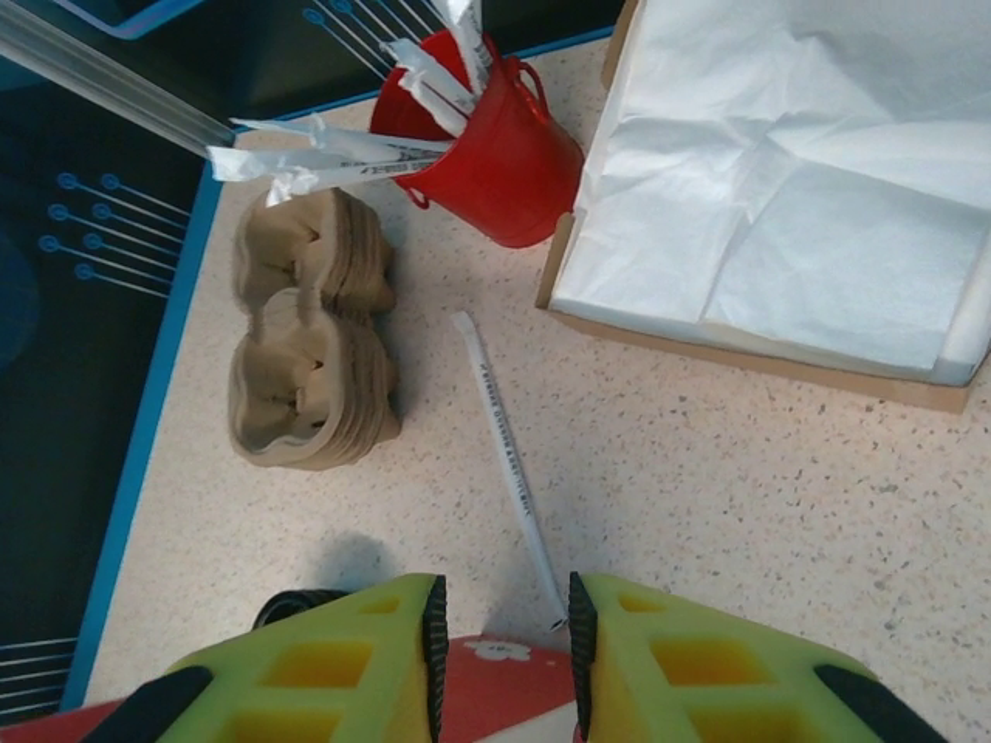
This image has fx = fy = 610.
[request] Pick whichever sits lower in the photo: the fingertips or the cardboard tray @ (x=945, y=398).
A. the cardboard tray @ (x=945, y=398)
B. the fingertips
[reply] B.
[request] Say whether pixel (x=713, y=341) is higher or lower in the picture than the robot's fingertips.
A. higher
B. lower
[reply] A.
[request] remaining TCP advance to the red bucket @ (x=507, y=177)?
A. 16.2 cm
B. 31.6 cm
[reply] B.
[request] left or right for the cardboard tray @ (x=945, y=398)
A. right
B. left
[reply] A.
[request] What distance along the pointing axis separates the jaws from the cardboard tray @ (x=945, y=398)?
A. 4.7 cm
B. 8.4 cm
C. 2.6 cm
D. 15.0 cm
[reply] D.
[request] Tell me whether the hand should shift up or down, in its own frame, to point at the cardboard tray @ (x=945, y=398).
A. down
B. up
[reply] A.
